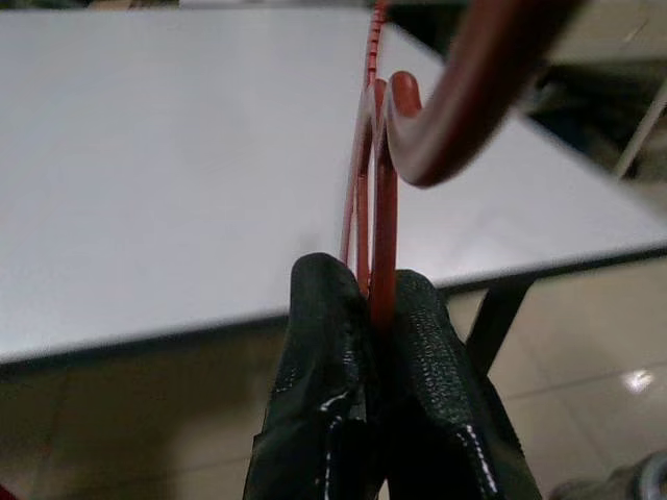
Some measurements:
Q1. Camera-to-pixel (195, 310) range?
Options: 21.8 cm | 47.7 cm | 104.5 cm
A1. 21.8 cm

Q2. Camera-to-pixel (609, 229) range?
Options: 27.6 cm | 84.0 cm | 48.2 cm
A2. 27.6 cm

Q3. Camera-to-pixel (276, 247) range?
Options: 25.5 cm | 203.3 cm | 101.7 cm | 50.9 cm
A3. 25.5 cm

Q4. Camera-to-pixel (408, 277) range?
Options: 14.7 cm | 8.0 cm
A4. 8.0 cm

